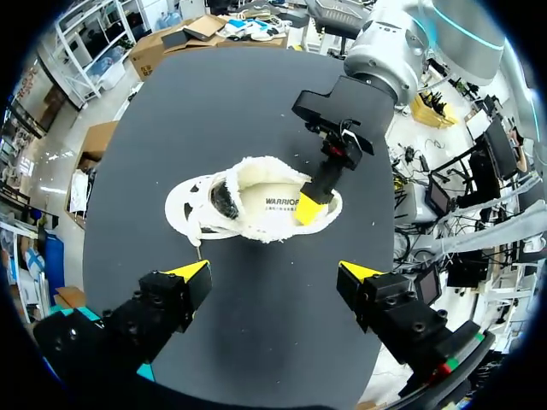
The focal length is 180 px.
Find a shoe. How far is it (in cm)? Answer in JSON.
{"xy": [248, 200], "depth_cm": 26.7}
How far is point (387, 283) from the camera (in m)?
0.060
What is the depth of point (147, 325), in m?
0.041
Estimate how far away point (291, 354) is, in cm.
22.6
